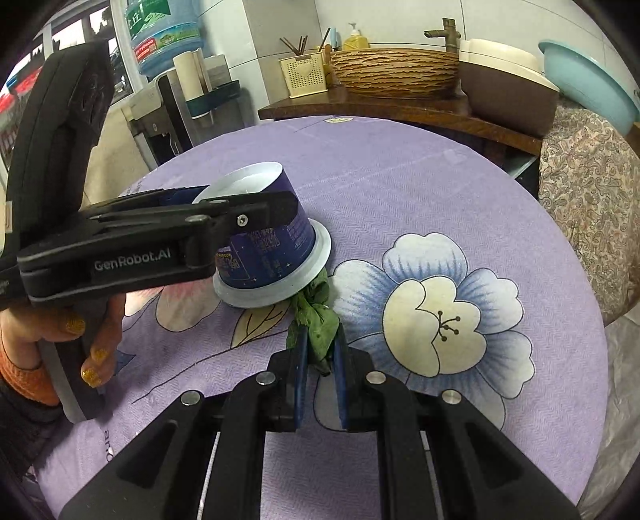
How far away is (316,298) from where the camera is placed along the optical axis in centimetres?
14.6

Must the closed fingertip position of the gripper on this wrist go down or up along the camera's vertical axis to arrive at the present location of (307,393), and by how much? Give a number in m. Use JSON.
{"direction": "down", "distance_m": 0.028}

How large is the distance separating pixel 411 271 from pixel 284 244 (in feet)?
0.269

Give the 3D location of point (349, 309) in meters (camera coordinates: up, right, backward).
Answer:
(-0.024, 0.017, -0.144)

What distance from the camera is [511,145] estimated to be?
351mm

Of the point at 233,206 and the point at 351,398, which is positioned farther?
the point at 233,206

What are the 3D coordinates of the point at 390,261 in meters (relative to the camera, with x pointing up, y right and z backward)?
(0.005, 0.046, -0.161)

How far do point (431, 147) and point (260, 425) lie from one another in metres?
0.331

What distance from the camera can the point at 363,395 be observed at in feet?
0.244

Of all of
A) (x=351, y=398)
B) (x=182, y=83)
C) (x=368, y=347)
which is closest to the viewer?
(x=351, y=398)

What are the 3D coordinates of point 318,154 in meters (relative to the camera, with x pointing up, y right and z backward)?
(0.147, -0.004, -0.292)

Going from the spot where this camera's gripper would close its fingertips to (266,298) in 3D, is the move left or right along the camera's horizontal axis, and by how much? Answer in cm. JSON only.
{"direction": "left", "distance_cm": 3.4}

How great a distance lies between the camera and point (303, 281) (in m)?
0.145

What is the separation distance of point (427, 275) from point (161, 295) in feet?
0.683

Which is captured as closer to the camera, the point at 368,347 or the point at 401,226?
the point at 368,347

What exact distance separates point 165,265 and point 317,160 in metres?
0.250

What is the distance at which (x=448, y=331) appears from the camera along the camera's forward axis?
0.121 meters

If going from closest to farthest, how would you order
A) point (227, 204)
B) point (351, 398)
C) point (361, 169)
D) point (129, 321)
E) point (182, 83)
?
point (351, 398), point (227, 204), point (129, 321), point (361, 169), point (182, 83)

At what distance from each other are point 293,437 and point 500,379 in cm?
11.3

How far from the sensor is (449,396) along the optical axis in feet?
0.213

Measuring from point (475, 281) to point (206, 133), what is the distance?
85.3 centimetres

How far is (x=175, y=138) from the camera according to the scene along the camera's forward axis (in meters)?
0.639

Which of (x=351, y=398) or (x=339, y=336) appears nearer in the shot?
(x=351, y=398)

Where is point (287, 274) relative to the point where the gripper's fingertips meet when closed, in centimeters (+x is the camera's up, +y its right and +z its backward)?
(3.3, -2.2, -1.7)

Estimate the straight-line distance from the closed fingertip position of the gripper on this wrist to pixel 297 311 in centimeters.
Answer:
2.2

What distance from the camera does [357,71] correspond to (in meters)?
0.460

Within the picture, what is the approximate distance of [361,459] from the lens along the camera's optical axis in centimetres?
8.9
